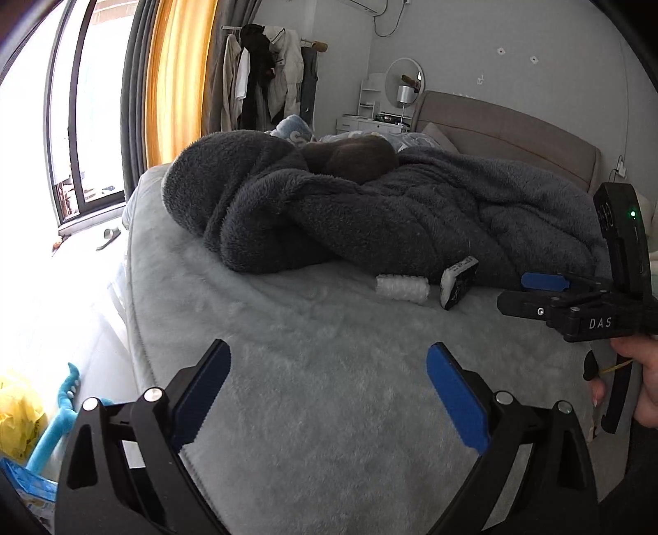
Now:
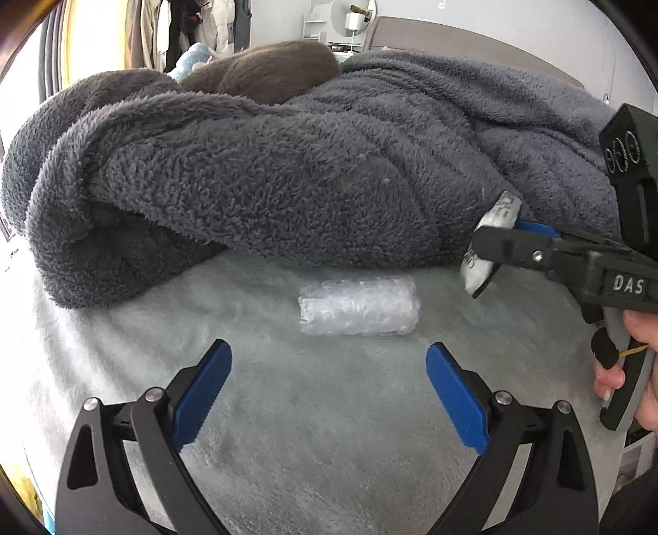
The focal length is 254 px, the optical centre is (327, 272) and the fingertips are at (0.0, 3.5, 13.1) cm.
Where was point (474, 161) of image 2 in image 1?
[468, 227]
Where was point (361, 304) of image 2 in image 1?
[403, 283]
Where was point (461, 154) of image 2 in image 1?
[460, 223]
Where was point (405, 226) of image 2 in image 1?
[426, 257]
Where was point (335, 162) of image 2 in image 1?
[396, 223]
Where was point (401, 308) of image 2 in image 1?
[420, 287]
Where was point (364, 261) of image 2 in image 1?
[405, 271]
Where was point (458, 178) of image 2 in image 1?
[455, 235]
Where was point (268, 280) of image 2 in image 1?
[355, 276]
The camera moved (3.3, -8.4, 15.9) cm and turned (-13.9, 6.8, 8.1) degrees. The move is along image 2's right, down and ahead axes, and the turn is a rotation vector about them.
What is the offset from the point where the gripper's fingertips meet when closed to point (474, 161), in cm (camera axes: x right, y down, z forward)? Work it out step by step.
Match in image 1: (468, 227)
Lens distortion: large, but it has little effect on this depth
With the camera's turn undone = (468, 227) rotated by (13.9, -6.8, -8.1) degrees = (428, 145)
Shift in x = 428 - 474 = -46 px
Pixels from centre = 428 - 327 = 101 px
Depth = (focal length * move right - pixels from centre * move ahead) / shift = (254 * 3.3 - 101 * 15.9) / (-46) = (838.2 - 1605.9) / (-46) = -767.7 / (-46) = 16.7 cm
Right of the camera ~ 12.0 cm
Down from the camera ~ -9.0 cm
From the fingertips = (right, down, depth) - fingertips = (12.0, -9.0, 16.7) - (0.0, 3.5, 13.1) = (12.0, -12.5, 3.6) cm
Between the fingers? no
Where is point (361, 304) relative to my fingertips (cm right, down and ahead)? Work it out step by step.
Match in image 1: (403, 283)
Lens distortion: small
With the camera's turn undone = (403, 283) rotated by (13.9, -6.8, -8.1) degrees = (369, 213)
Shift in y = 213 - 304 = -91 px
Pixels from centre = 213 - 272 = -59 px
Depth = (focal length * move down - pixels from centre * move ahead) / shift = (254 * (-8.4) - (-59) * 15.9) / (-91) = (-2133.6 - (-938.1)) / (-91) = -1195.5 / (-91) = 13.1 cm
Right of the camera = (x - centre x) * depth / focal length = (361 - 327) * 13.1 / 254 = 1.8 cm
Down from the camera = (y - centre y) * depth / focal length = (304 - 272) * 13.1 / 254 = 1.7 cm
From the fingertips = (right, down, depth) - fingertips = (1.8, 1.7, 13.1) - (0.0, 3.5, 13.1) = (1.8, -1.8, 0.0) cm
Between the fingers? maybe
